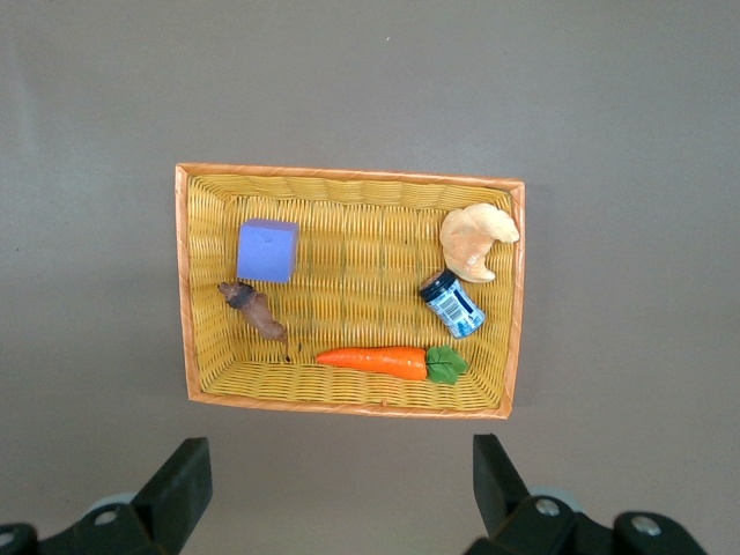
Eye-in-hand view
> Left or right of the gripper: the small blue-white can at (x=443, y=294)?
My answer: right.
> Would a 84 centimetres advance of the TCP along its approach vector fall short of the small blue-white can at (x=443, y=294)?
no
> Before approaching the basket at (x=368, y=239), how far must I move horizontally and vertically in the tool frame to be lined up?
Move 0.9 centimetres right and 6.2 centimetres up.
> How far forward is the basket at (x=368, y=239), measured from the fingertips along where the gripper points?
Something like 41.4 centimetres.
